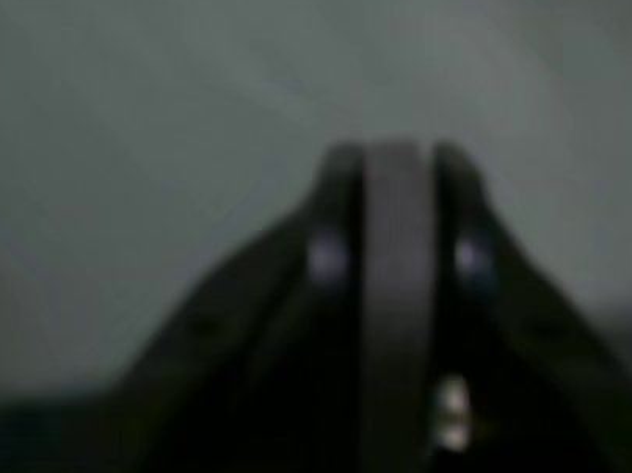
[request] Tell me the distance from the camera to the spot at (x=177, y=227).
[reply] 0.23 m, roughly.
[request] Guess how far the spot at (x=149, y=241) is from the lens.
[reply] I'd say 0.23 m.
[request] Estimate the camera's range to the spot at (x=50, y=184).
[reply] 0.24 m, roughly.
